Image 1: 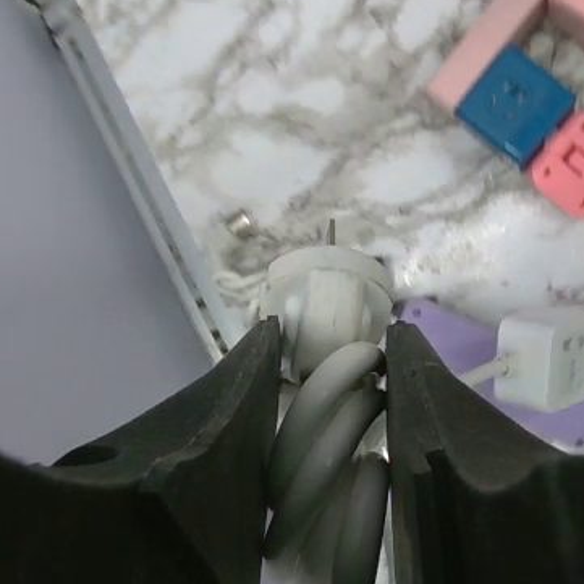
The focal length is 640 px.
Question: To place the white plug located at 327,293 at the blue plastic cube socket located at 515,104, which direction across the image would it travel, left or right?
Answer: right

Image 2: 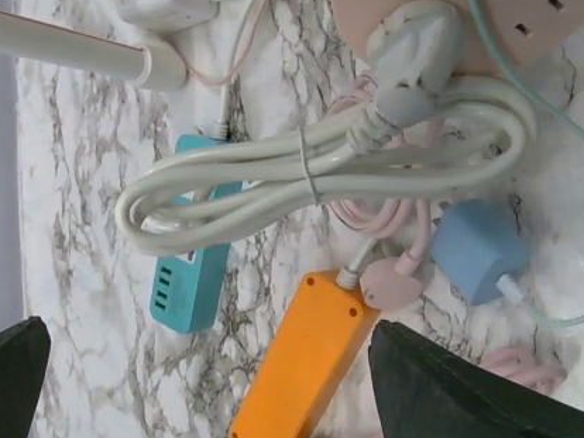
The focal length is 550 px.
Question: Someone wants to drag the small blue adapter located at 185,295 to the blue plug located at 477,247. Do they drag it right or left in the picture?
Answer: right

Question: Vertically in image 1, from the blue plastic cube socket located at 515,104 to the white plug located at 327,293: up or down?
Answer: down

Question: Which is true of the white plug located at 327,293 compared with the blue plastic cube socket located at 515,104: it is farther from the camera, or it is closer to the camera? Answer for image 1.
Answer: closer

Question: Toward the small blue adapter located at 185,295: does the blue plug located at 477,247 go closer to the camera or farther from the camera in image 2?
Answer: farther

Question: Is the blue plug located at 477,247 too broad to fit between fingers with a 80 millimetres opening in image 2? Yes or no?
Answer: no

